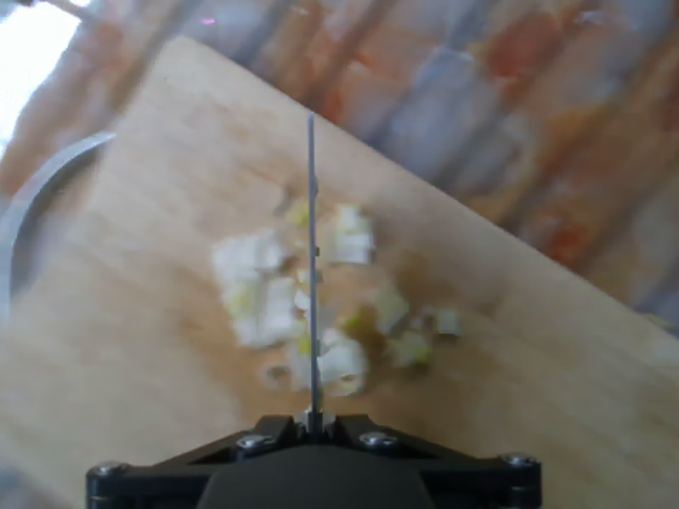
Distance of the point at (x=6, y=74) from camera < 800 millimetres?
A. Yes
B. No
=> A.
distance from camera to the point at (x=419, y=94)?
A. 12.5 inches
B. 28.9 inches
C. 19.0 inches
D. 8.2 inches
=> A.
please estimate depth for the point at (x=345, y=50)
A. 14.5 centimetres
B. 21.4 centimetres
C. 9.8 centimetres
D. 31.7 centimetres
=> D.
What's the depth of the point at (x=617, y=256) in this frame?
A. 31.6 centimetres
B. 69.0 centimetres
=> A.
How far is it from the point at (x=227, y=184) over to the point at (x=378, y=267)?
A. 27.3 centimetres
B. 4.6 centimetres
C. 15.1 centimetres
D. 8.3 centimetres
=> D.
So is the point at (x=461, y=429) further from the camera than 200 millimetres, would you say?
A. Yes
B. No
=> A.
